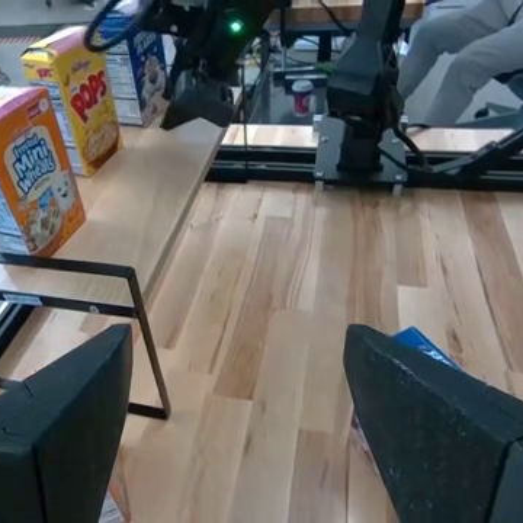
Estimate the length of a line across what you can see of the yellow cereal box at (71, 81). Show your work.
Physical size ≈ 13.0 cm
Edges: (49, 37), (110, 156)
Apparent size = √((110 - 49)² + (156 - 37)²) = 134 px
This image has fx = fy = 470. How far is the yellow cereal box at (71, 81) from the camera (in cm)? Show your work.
Depth = focal length · physical size / apparent size = 470 · 13.0 / 134 = 45.6 cm
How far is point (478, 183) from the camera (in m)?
0.642
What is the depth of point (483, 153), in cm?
62.0
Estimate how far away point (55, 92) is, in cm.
42.4
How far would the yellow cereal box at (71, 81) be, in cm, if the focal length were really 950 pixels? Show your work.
Depth = focal length · physical size / apparent size = 950 · 13.0 / 134 = 92.2 cm
